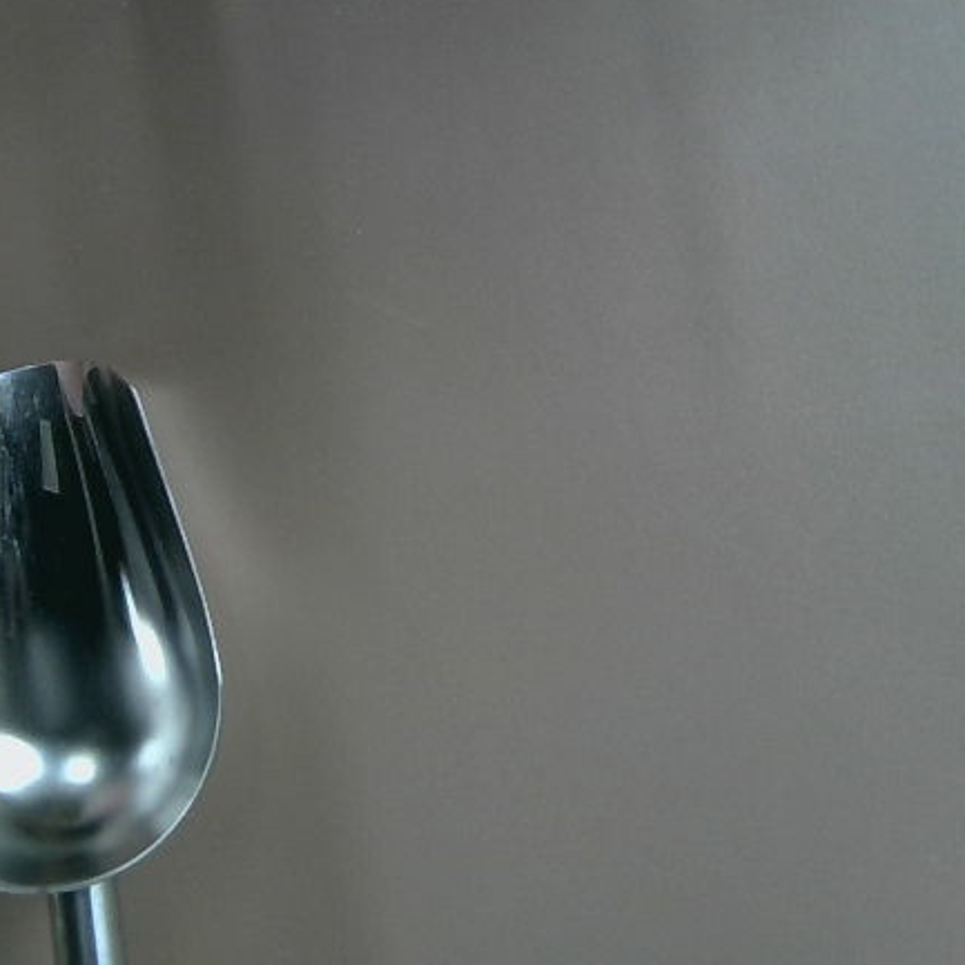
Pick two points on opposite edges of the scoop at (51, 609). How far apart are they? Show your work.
Real span ≈ 14.9 cm
Edges: (40, 891), (62, 363)
Apparent span = √((62 - 40)² + (891 - 363)²) = 528 px
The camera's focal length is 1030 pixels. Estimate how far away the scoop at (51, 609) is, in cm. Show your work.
Depth = focal length × real span / apparent span = 1030 × 14.9 / 528 = 29.1 cm
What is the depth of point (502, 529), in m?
0.315
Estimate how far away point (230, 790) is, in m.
0.322
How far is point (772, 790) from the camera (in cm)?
31.5
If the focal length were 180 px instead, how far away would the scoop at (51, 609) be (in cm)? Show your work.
Depth = focal length × real span / apparent span = 180 × 14.9 / 528 = 5.1 cm
